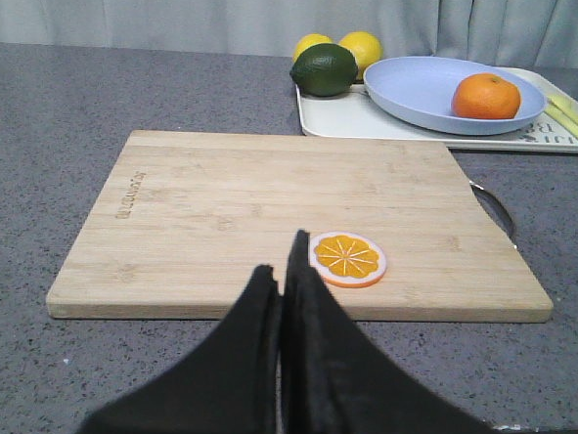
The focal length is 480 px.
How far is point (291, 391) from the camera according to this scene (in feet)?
0.32

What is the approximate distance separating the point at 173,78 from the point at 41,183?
0.29m

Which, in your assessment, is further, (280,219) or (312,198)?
(312,198)

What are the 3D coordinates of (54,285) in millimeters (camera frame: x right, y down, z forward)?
(-150, 44, 312)

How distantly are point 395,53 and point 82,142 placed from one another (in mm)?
526

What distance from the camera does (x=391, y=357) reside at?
302mm

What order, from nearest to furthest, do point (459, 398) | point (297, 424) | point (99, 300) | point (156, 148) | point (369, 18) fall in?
1. point (297, 424)
2. point (459, 398)
3. point (99, 300)
4. point (156, 148)
5. point (369, 18)

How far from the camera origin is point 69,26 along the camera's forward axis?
73.8cm

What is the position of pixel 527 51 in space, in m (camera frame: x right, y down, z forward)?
(0.400, -0.278, 0.797)

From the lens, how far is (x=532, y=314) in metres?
0.33

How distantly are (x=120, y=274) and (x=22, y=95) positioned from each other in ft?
1.29

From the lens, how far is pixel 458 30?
0.76m

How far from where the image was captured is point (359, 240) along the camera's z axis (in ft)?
1.19

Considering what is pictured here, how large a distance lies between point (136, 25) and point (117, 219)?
0.49 metres

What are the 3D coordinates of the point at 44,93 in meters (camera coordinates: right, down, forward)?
(-0.307, -0.155, 0.600)

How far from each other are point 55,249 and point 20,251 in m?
0.03

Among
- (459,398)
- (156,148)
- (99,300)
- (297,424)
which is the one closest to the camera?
(297,424)

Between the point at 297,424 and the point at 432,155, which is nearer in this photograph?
the point at 297,424

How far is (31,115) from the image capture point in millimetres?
546

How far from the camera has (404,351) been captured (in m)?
0.31

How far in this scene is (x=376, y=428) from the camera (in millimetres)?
60

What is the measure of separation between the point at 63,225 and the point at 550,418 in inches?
14.22
